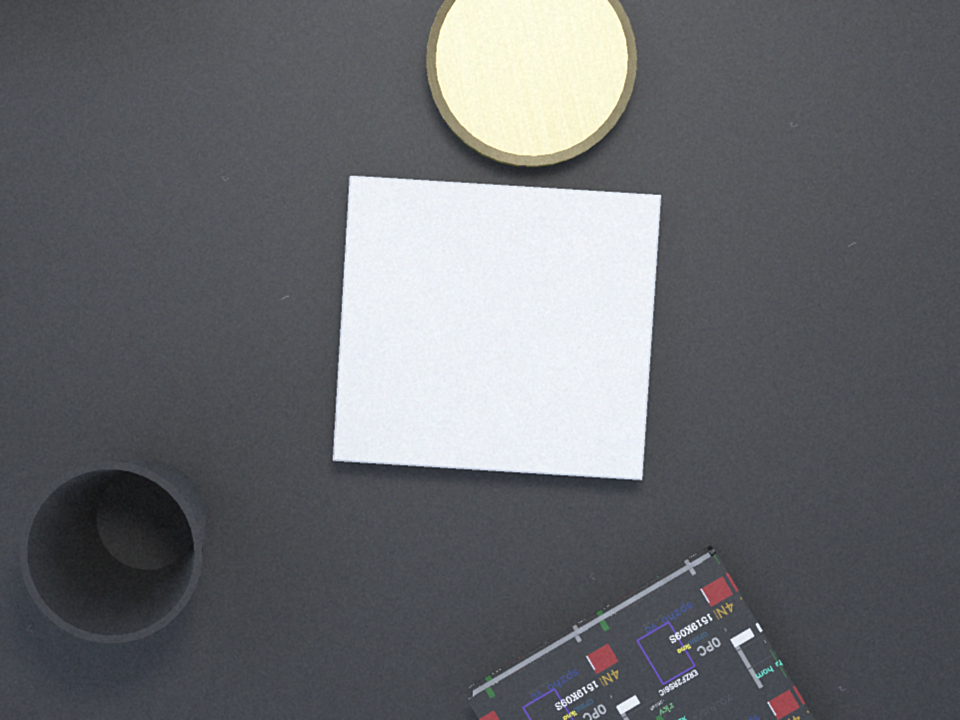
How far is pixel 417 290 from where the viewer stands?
1029 millimetres

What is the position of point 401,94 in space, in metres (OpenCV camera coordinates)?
(-0.033, -0.111, 1.054)

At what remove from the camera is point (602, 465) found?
1.033 metres

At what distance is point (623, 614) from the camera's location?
104.0cm

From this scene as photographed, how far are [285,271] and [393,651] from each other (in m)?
0.166

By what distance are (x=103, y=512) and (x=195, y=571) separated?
0.382ft

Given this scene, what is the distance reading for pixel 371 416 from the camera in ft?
3.386

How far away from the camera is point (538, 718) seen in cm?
104.2

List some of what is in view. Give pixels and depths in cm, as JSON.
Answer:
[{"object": "box", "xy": [496, 327], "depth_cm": 103.0}]

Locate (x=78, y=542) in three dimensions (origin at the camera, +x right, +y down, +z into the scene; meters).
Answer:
(-0.163, 0.074, 1.028)

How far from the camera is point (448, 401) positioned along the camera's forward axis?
3.385 ft

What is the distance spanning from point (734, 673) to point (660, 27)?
269 millimetres

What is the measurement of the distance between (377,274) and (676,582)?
176 mm

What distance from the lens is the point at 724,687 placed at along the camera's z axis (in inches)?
41.01

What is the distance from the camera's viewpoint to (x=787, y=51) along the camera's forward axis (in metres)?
1.053
